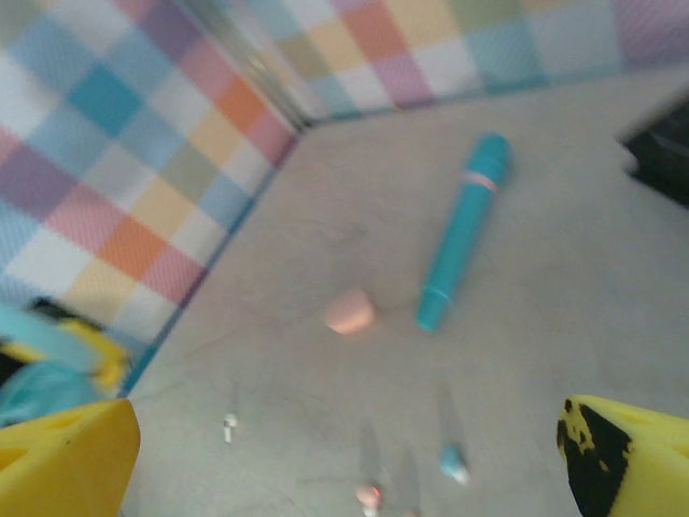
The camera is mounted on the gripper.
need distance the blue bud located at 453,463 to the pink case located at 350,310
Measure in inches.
8 inches.
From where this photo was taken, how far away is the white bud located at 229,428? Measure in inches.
20 inches.
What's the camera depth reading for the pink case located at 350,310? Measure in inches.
19 inches.
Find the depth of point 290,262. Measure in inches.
25 inches.
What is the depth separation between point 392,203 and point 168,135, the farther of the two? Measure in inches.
7 inches.
